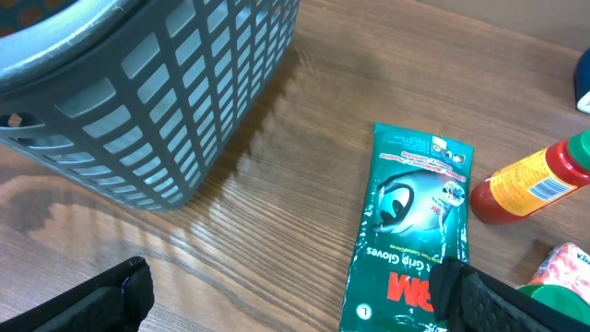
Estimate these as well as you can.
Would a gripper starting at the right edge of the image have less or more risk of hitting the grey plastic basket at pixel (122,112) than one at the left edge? less
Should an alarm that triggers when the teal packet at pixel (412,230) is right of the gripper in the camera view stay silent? no
